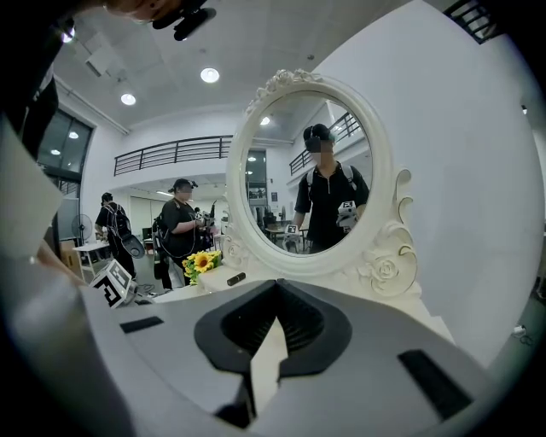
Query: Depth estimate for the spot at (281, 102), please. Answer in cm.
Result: 40cm
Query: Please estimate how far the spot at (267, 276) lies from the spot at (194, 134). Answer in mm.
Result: 4959mm
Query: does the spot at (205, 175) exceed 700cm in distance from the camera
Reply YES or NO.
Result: NO
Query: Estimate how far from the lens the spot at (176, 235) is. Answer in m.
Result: 1.03m
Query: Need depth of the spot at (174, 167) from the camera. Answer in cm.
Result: 330cm
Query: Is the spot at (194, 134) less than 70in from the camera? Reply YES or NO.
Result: NO
